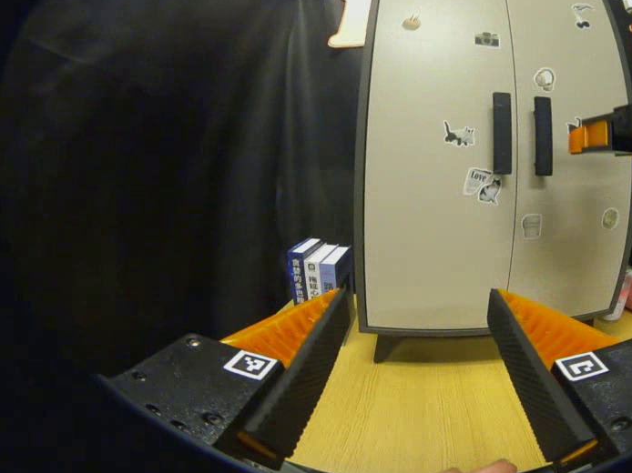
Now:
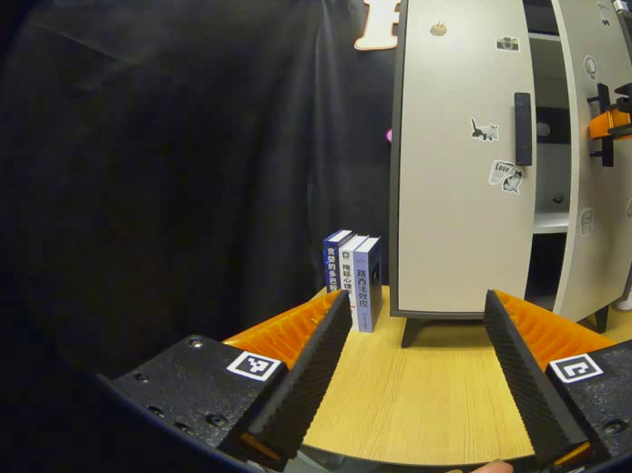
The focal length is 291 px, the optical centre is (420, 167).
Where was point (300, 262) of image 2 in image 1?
[270, 271]
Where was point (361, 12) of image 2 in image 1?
[337, 8]
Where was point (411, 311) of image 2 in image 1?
[380, 328]
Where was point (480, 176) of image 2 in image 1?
[454, 184]
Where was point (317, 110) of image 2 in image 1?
[288, 111]
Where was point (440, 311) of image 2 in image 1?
[411, 328]
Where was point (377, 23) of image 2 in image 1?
[352, 19]
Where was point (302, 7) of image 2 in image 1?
[276, 3]
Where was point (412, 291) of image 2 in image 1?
[380, 306]
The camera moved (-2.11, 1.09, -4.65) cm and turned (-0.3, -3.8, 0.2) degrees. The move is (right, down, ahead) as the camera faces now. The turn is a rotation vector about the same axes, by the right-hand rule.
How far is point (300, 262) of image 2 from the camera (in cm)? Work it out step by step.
Match in image 1: (270, 271)
Lens distortion: too large to triangulate
Depth: about 87.4 cm
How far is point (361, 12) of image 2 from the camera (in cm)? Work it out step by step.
Match in image 1: (337, 8)
Lens distortion: too large to triangulate
Depth: about 95.8 cm
